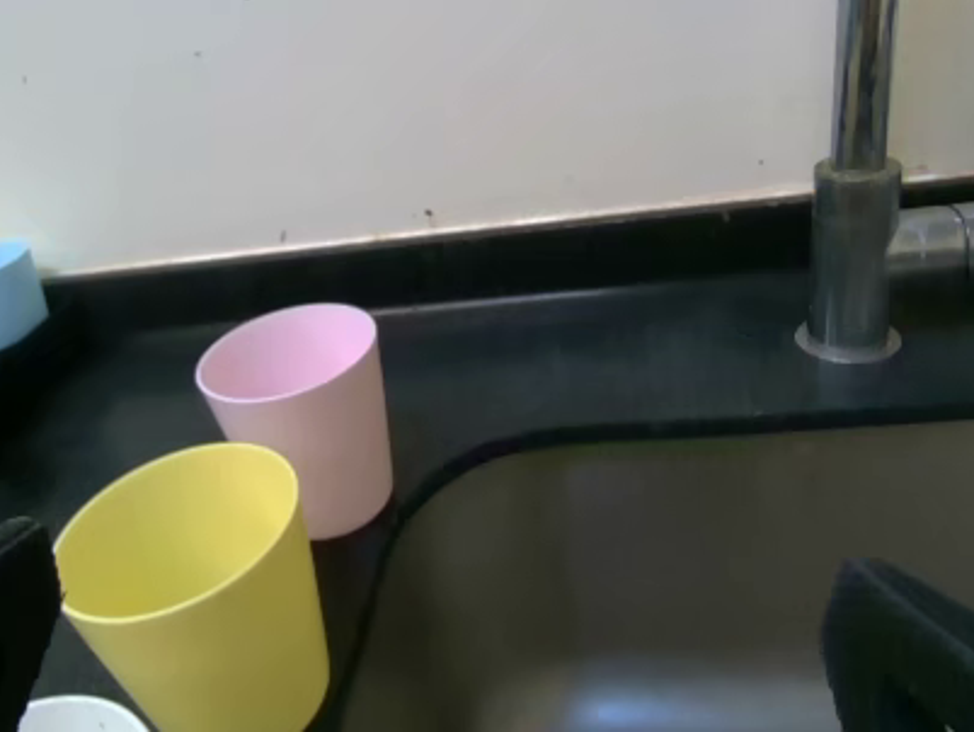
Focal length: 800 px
Prompt: Sweeping across the picture rightward, which of the faucet or the pink cup gets touched first?
Response: The pink cup.

Prompt: If you rotated this photo by 180 degrees, would the faucet be the lower of the two, compared with the pink cup?
Response: Yes.

Prompt: To slide the faucet until it touches the pink cup, which way, left or right, must the faucet be pushed as seen in the image?
Response: Left.

